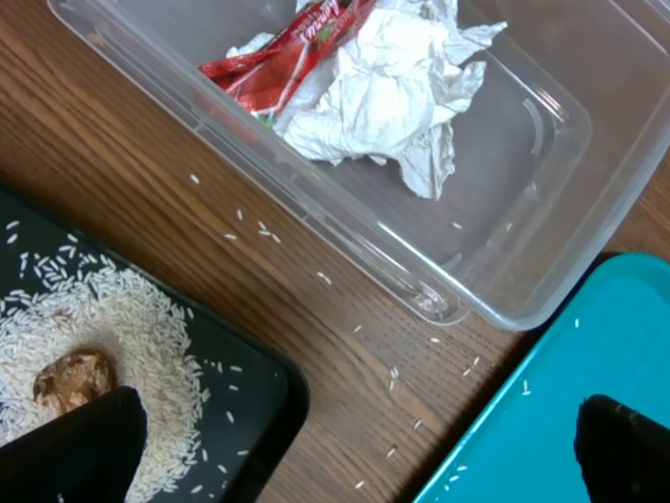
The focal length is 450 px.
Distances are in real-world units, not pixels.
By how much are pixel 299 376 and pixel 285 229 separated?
0.089 m

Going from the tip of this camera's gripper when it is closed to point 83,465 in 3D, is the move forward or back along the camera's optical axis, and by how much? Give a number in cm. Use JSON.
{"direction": "back", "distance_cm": 1.7}

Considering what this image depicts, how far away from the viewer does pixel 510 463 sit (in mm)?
283

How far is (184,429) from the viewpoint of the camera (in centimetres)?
26.3

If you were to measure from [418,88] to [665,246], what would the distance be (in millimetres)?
224

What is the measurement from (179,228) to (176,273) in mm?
27

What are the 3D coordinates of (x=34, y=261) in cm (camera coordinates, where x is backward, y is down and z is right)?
(-26.3, 0.6, -16.8)

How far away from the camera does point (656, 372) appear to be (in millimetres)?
302

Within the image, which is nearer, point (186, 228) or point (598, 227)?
point (598, 227)

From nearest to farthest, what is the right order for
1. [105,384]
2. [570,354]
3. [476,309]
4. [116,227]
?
[476,309] < [105,384] < [116,227] < [570,354]

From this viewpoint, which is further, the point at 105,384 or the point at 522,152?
the point at 522,152

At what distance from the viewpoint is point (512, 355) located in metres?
0.293

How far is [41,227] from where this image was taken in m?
0.265

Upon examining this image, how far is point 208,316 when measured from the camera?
0.882ft

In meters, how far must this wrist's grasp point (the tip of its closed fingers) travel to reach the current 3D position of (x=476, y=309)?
0.106

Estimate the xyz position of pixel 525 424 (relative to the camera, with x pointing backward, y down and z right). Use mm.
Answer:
(-287, 112, 124)

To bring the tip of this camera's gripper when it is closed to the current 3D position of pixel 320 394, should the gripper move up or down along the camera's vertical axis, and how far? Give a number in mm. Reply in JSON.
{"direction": "down", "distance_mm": 53}

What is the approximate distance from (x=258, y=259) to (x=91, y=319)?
98mm

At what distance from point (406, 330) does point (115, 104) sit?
0.743ft

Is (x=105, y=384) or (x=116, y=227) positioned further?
(x=116, y=227)

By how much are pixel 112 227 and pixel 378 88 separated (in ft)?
0.571

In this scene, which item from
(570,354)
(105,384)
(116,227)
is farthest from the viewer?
(570,354)

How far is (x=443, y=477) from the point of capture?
0.901ft

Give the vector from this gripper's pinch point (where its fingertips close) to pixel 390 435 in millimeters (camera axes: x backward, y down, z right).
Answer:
(-184, 80, 29)

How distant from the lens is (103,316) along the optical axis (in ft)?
0.865

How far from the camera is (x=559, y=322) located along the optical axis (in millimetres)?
289

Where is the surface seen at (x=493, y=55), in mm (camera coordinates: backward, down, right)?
(-306, -135, 110)
